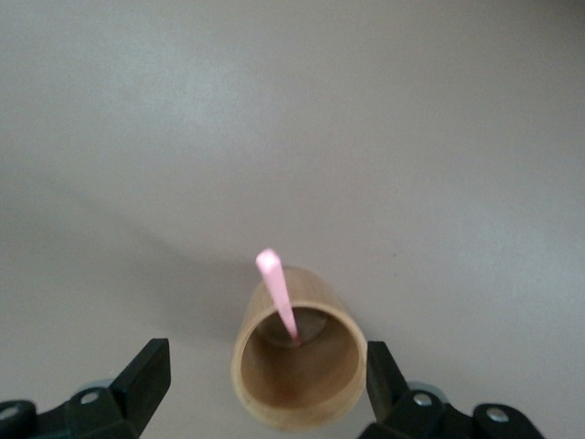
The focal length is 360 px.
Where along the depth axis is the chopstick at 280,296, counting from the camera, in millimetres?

167 mm

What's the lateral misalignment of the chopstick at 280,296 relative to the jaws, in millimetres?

4 mm right

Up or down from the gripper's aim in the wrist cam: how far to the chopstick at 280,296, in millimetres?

23 mm up

